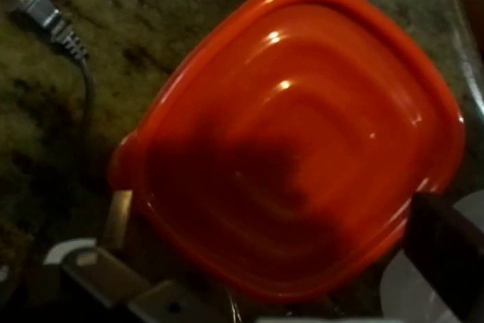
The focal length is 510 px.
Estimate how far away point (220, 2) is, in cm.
23.8
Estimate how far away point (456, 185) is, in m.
0.29
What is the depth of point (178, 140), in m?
0.25
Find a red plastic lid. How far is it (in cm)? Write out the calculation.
Pixel: (275, 160)
Endpoints: (192, 260), (399, 28)
Span in the image = √((399 − 192)² + (260 − 28)²) = 311 px
Real span ≈ 15.6 cm
Distance from the camera = focal length × real span ÷ span in the image = 510 × 15.6 ÷ 311 = 25.6 cm
